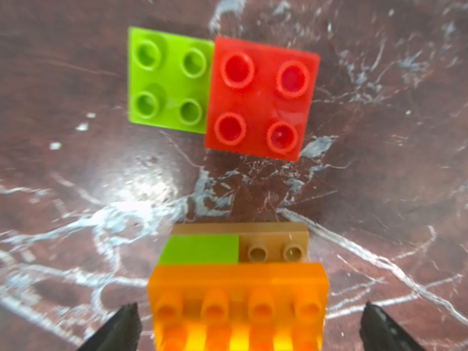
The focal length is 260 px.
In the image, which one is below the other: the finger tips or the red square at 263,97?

The finger tips appear below the red square at 263,97 in the image.

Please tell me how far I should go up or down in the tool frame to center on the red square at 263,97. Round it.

In gripper coordinates, the vertical correction needed to align with the red square at 263,97 is 0.07 m up.

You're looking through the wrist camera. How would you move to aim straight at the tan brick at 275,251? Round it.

Needs 0.01 m right and 0.01 m up to point at the tan brick at 275,251.

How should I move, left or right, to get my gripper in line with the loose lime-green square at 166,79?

The answer is left.

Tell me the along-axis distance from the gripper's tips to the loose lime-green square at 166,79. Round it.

Around 0.04 m to go.

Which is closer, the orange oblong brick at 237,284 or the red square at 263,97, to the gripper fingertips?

Closer one's the orange oblong brick.

